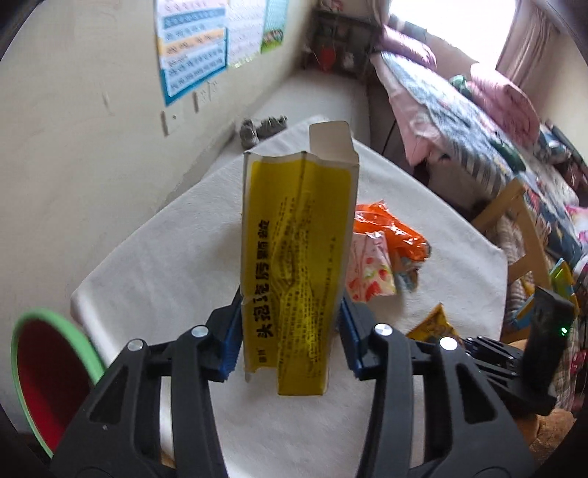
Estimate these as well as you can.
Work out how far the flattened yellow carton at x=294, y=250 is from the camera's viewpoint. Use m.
It's about 0.089 m away.

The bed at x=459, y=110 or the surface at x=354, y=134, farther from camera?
The surface at x=354, y=134 is the farther one.

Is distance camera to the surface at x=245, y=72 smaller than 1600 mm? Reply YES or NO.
YES

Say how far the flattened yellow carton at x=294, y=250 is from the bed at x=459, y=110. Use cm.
Roughly 118.7 cm.

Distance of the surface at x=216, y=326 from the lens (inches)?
It's roughly 3.2 in from the lens.

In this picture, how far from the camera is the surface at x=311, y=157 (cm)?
Looks like 8.6 cm.

